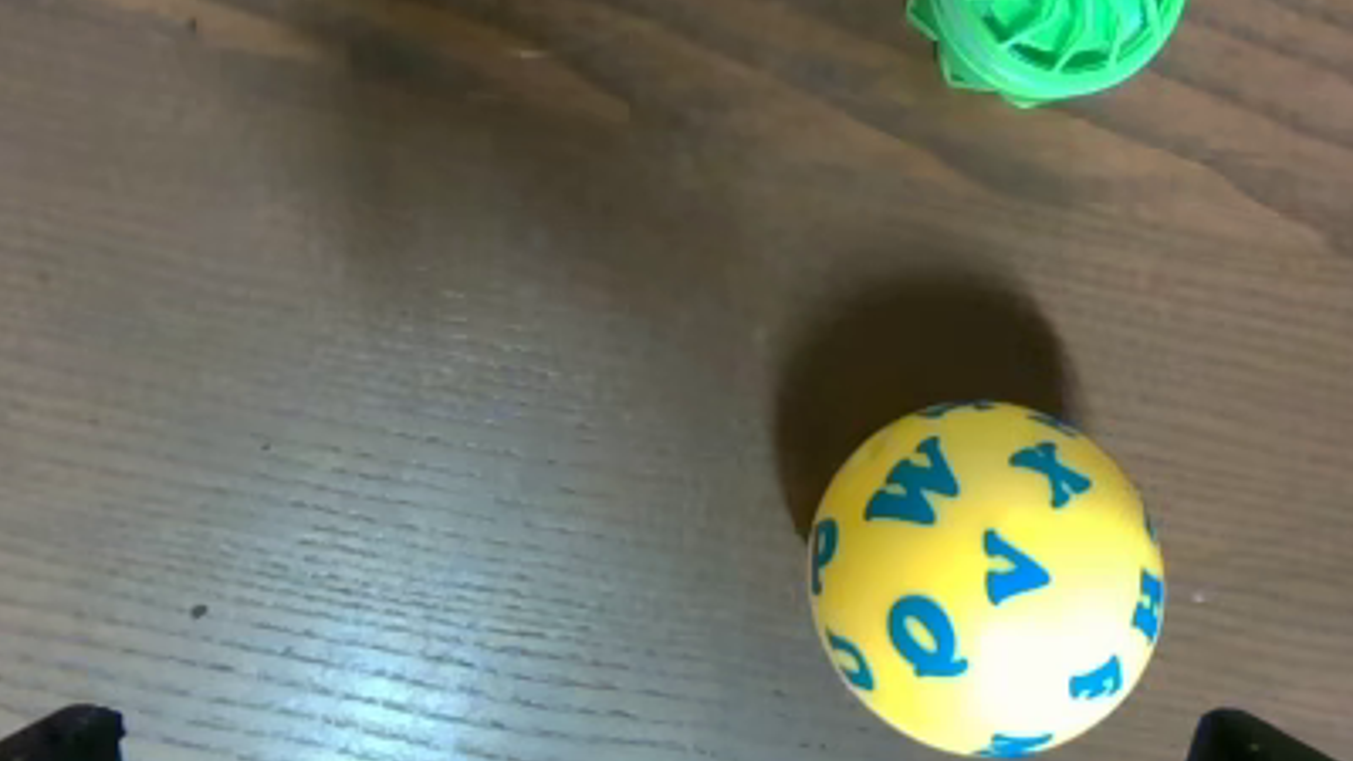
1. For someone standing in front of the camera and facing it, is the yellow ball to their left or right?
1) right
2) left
2
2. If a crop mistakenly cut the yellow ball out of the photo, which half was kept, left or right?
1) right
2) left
2
